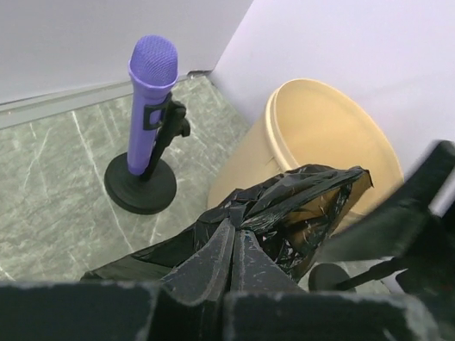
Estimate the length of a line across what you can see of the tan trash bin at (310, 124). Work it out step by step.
Real size: about 24.3 cm
Edge pixels: (242, 142), (396, 157)
Size in pixels = sqrt((396 - 242)^2 + (157 - 142)^2) = 155 px
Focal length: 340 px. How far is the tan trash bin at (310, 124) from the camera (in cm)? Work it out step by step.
Distance from the camera = focal length * real size / size in pixels = 340 * 24.3 / 155 = 53.3 cm
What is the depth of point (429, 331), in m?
0.032
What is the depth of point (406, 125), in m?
0.617
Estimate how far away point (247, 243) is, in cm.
11.1
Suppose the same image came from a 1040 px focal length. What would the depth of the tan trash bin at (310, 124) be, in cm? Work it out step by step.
Distance from the camera = focal length * real size / size in pixels = 1040 * 24.3 / 155 = 163.0 cm
